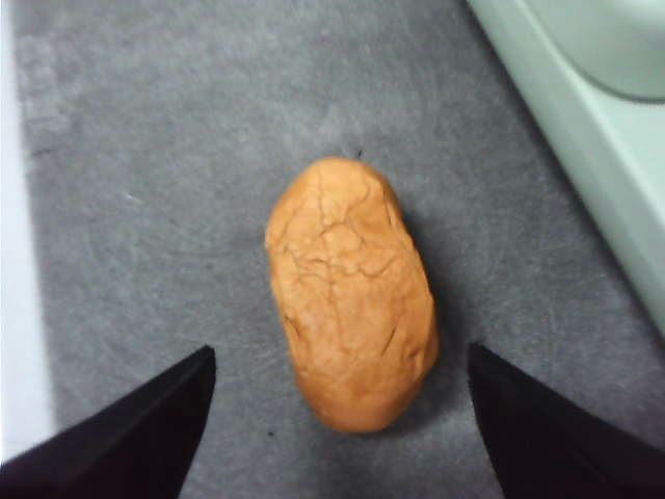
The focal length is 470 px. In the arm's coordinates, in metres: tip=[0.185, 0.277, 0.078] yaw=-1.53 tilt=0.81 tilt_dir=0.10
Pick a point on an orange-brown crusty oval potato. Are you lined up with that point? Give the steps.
Orange-brown crusty oval potato: at (350, 291)
Going straight down, the gripper lands at: (345, 367)
Gap right in the picture ≈ 0.002 m
Gap up in the picture ≈ 0.022 m
Picture right, in the arm's axes = (cos(yaw), sin(yaw)) = (cos(-1.53), sin(-1.53)) = (0.041, -0.999)
Picture up, in the arm's axes = (-sin(yaw), cos(yaw)) = (0.999, 0.041)
Move = gap right · picture right + gap up · picture up = 0.002 · (0.041, -0.999) + 0.022 · (0.999, 0.041) = (0.022, -0.001) m
New position = tip + move = (0.185, 0.277) + (0.022, -0.001) = (0.207, 0.276) m
Distance to move = √(0.022² + (-0.001)²) = 0.022 m
Lined up (within 0.02 m)? 0.022 ≥ 0.02, so no
